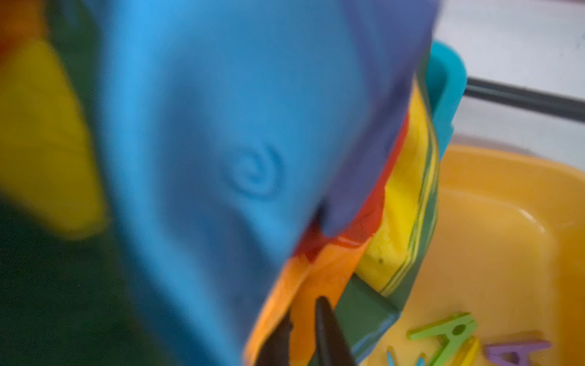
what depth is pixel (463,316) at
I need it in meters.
0.224 meters
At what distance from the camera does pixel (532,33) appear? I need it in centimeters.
29.3 centimeters
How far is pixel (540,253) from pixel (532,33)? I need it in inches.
9.8 inches
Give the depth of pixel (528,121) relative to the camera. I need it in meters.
0.264 meters
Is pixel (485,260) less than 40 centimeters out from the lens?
Yes
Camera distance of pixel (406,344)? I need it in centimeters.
23.0 centimeters
